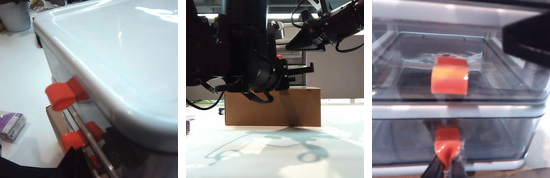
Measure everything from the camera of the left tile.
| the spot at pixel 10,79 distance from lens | 0.518 m |
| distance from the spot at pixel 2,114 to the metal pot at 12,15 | 0.598 m |
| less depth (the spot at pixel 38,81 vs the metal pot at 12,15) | The spot at pixel 38,81 |
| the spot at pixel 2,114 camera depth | 0.357 m |
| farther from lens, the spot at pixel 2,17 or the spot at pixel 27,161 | The spot at pixel 2,17 |
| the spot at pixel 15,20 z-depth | 0.802 m |
